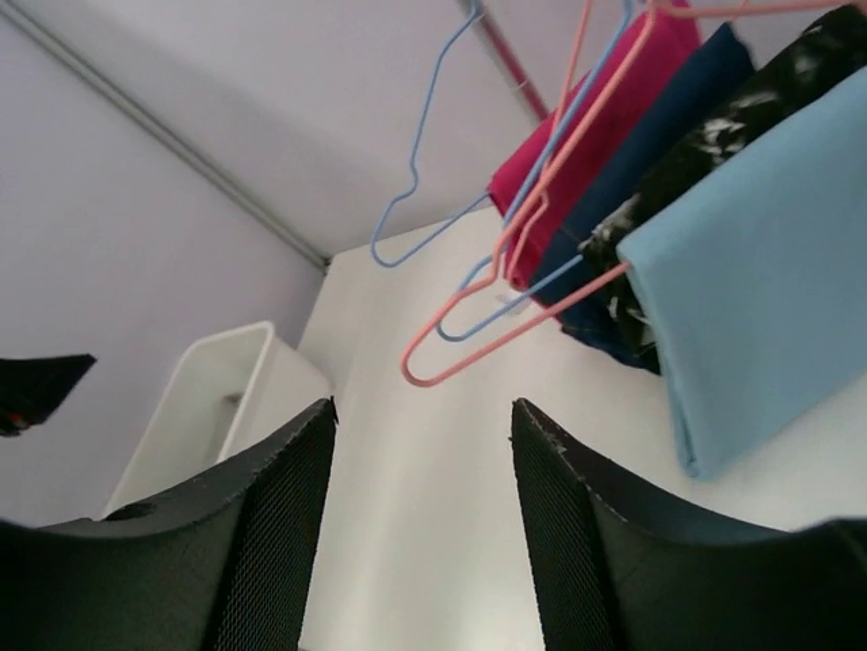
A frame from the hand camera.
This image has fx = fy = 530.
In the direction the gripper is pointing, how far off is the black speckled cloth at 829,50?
Around 26.3 cm forward.
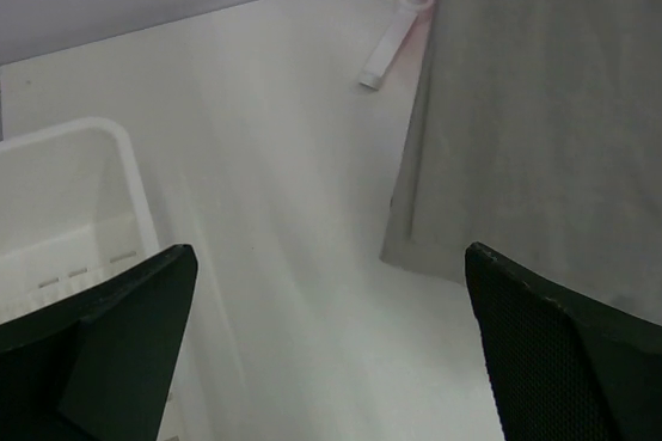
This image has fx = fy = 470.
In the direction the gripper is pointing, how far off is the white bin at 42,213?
Around 21.3 cm forward.
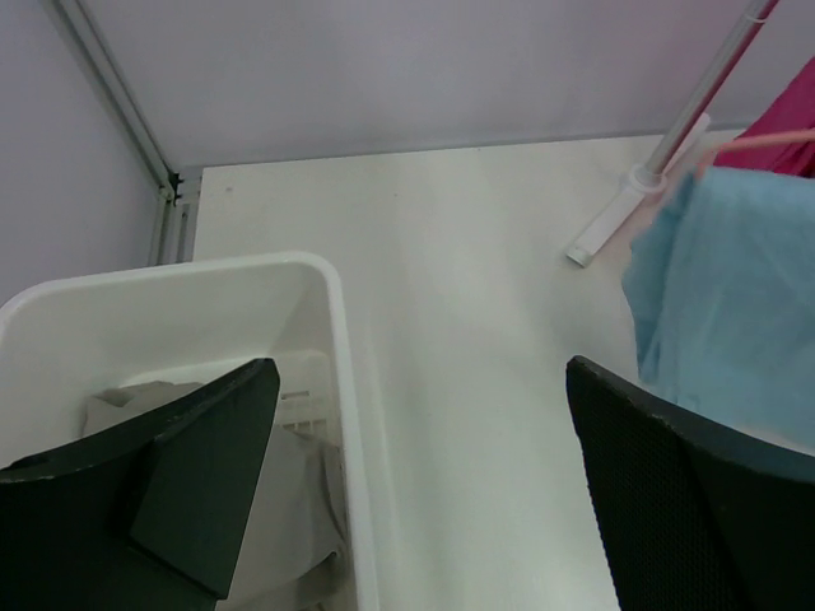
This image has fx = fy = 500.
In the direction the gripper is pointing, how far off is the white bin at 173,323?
Around 20.5 cm forward.
